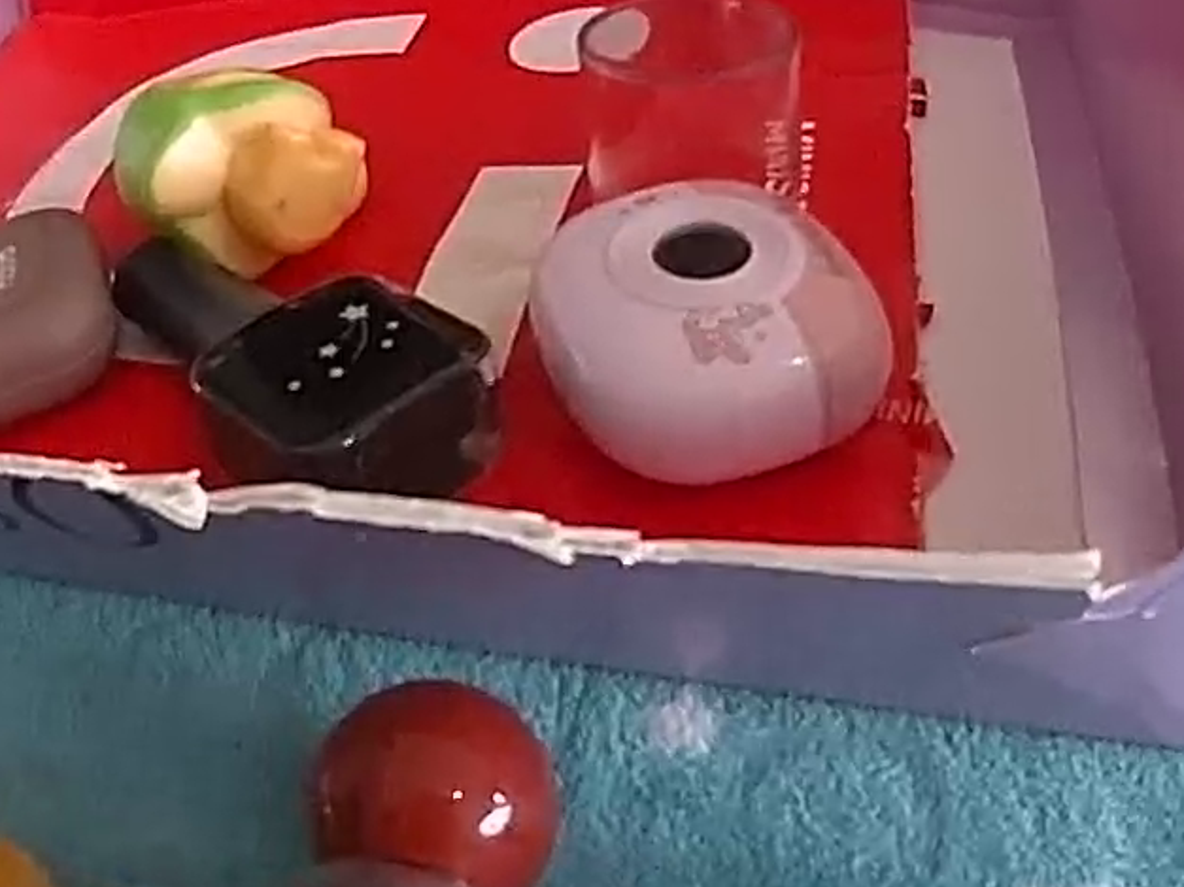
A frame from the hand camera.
Prompt: Estimate the width of the lilac round case at pixel column 709, row 333: is it above 2.5 inches?
Response: no

Prompt: Given the location of the lilac round case at pixel column 709, row 333, what camera-frame translation (left/right, up/down, forward/back) would bring the lilac box at pixel column 1181, row 291 to it? Answer in inches. Positive means right and up and forward.
Response: -3.1, -0.6, -0.6

Prompt: For a robot that picked up the lilac box at pixel column 1181, row 291, which way would it carry it to reach the red ball cap at pixel column 437, row 776, left or right in the frame?
Response: left

Prompt: quick one: in the image, would the red ball cap at pixel column 437, row 776 go down or up to get to the lilac box at pixel column 1181, row 291?
Response: up

